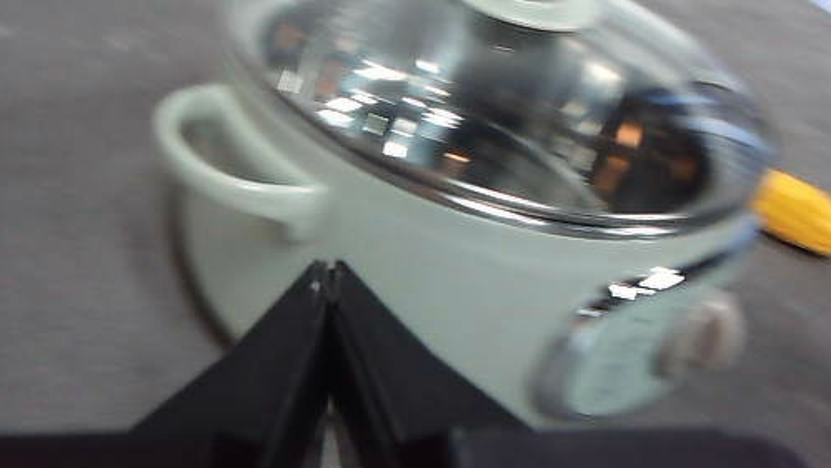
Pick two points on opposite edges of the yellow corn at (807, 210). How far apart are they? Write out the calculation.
Physical size ≈ 4.2 cm
Edges: (791, 243), (818, 189)
Apparent size = √((818 - 791)² + (243 - 189)²) = 60 px
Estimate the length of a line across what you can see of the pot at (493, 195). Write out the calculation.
Physical size ≈ 20.2 cm
Edges: (223, 76), (753, 233)
Apparent size = √((753 - 223)² + (233 - 76)²) = 553 px
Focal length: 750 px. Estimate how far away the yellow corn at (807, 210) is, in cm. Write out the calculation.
Distance from the camera = focal length × physical size / apparent size = 750 × 4.2 / 60 = 52.5 cm
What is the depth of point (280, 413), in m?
0.083
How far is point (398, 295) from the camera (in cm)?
25.9
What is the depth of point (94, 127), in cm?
46.1
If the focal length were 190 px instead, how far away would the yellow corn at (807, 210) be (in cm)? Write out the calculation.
Distance from the camera = focal length × physical size / apparent size = 190 × 4.2 / 60 = 13.3 cm
